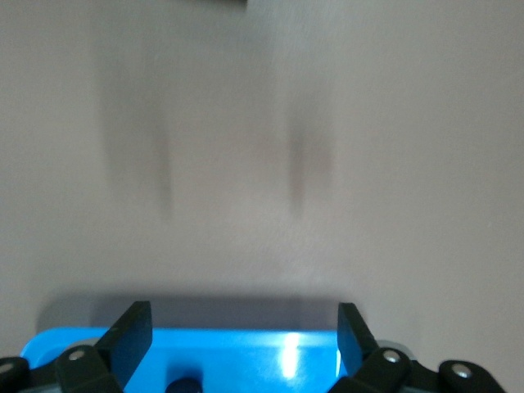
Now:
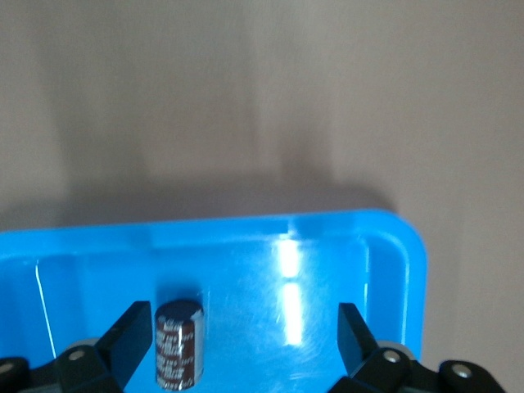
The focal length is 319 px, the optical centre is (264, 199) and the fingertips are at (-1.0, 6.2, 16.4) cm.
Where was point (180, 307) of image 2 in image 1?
[185, 385]
